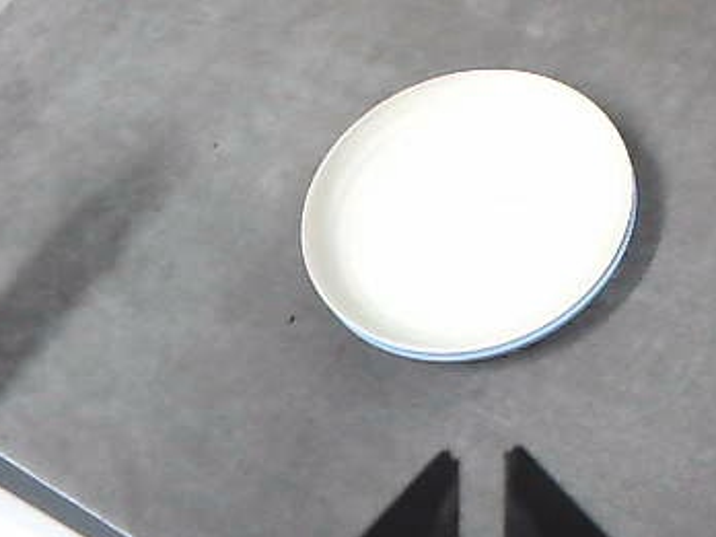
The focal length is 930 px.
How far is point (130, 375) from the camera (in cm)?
58.6
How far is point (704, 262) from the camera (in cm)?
52.1
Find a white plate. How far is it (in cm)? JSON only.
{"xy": [468, 219], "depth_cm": 56.6}
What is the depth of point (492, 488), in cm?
48.2
